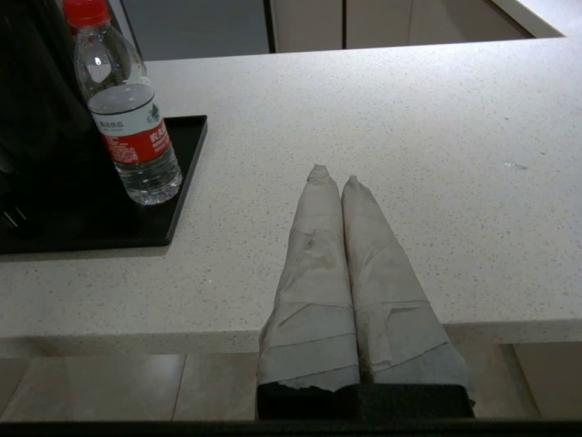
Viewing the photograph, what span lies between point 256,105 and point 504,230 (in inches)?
14.80

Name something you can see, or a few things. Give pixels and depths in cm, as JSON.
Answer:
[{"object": "bottle", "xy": [128, 128], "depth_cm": 37.6}, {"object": "tray", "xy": [187, 170], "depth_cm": 46.7}]

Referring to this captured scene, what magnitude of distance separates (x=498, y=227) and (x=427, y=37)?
1543 mm

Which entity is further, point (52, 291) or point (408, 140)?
point (408, 140)

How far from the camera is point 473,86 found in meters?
0.572

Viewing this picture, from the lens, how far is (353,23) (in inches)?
71.45

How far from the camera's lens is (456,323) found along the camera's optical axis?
0.313 metres

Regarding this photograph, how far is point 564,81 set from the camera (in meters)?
0.566

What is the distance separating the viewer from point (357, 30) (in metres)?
1.837

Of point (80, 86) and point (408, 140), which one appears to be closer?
point (80, 86)

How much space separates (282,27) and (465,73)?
4.839 ft

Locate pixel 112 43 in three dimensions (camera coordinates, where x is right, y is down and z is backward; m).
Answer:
(-0.155, -0.152, -0.342)

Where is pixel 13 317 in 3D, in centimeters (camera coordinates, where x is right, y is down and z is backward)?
(-24.3, 8.7, -34.5)

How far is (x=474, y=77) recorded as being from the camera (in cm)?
59.1

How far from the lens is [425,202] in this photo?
1.339 feet

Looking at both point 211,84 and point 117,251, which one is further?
point 211,84

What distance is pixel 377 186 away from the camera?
1.421ft

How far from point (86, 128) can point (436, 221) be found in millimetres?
397
